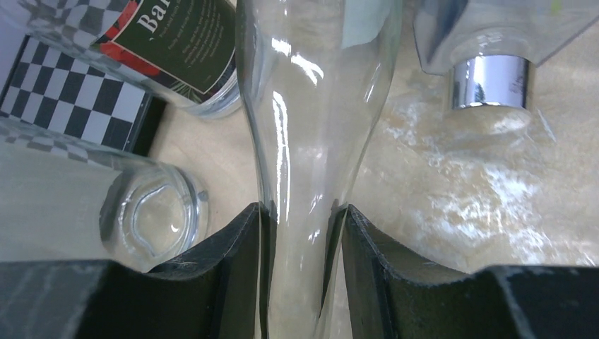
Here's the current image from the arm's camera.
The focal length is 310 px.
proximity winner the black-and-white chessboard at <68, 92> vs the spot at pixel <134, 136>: spot at pixel <134, 136>
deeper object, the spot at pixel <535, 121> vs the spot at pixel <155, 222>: spot at pixel <155, 222>
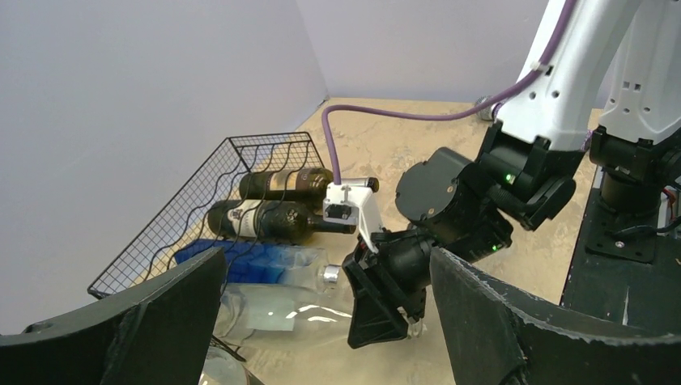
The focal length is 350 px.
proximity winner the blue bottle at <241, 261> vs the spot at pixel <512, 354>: spot at pixel <512, 354>
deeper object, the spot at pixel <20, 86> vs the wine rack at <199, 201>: wine rack at <199, 201>
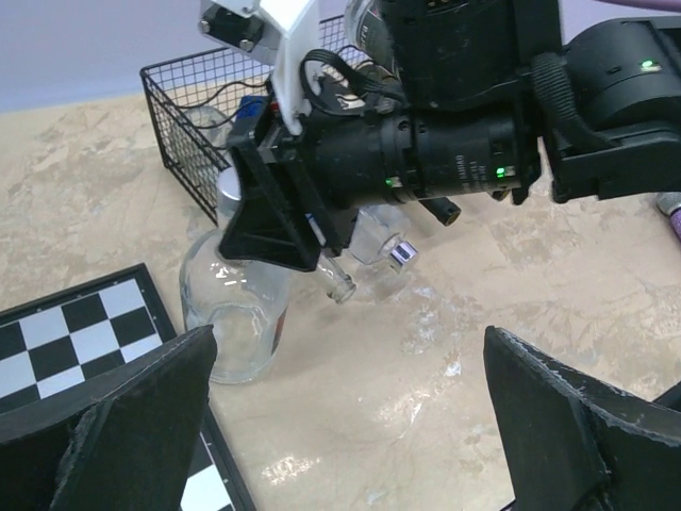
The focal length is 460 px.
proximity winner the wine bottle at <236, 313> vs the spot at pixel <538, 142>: spot at pixel <538, 142>
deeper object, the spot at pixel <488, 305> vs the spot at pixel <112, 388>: spot at pixel <488, 305>
